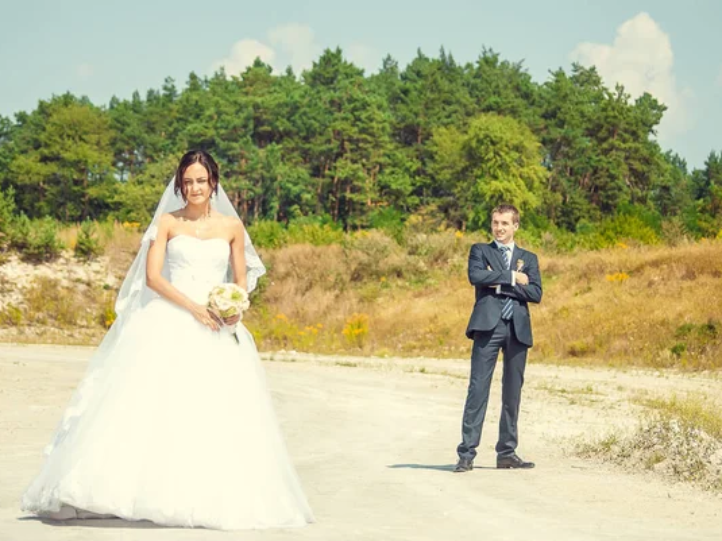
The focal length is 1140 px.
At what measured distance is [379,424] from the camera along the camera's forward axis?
16.6 m

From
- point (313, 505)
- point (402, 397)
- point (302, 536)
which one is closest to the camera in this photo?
point (302, 536)

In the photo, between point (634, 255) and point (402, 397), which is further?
point (634, 255)

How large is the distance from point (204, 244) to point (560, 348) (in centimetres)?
2577

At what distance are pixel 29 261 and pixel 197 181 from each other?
41.5 metres

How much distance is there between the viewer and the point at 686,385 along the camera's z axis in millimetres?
23805

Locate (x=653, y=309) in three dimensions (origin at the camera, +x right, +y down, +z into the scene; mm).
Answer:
(8814, 1178, 34363)

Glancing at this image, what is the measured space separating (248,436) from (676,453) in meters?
5.58

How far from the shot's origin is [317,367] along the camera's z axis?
92.2ft

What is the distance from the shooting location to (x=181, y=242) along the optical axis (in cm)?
891

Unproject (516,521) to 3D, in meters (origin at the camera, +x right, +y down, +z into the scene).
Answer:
(1.17, 1.90, 8.62)

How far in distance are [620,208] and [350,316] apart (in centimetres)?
3923

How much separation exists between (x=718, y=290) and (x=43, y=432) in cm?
2493

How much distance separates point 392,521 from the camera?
851cm

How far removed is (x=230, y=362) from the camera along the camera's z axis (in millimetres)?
8707

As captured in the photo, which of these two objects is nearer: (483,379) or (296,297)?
(483,379)

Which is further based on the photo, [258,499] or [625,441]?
[625,441]

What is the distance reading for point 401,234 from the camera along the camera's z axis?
181ft

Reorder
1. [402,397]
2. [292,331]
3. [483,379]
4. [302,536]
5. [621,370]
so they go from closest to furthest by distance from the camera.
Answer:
[302,536]
[483,379]
[402,397]
[621,370]
[292,331]

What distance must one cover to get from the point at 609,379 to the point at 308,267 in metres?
26.9

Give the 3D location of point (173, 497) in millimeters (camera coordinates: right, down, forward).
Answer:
(-1295, 1565, 7840)

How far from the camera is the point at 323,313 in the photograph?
4411cm

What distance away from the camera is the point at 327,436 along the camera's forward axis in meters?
15.1
